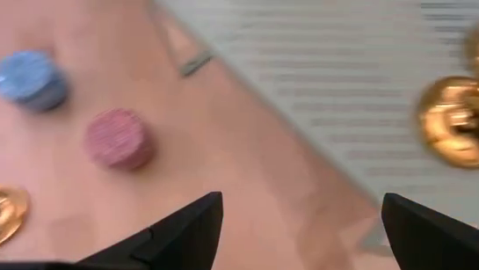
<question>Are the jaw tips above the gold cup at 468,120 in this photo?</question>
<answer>No.</answer>
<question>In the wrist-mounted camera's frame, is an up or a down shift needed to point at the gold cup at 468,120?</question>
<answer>The answer is up.</answer>
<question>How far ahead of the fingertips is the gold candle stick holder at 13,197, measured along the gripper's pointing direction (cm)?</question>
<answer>Approx. 17.2 cm.</answer>
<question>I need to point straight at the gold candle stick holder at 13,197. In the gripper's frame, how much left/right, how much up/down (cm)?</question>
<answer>Aligning the claw with the gold candle stick holder at 13,197 in the end effector's frame takes 29.5 cm to the left and 8.9 cm down.</answer>
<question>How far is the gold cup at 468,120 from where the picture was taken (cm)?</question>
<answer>It's roughly 18.7 cm from the lens.</answer>
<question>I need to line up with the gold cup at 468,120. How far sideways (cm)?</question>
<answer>From here, 11.4 cm to the right.</answer>
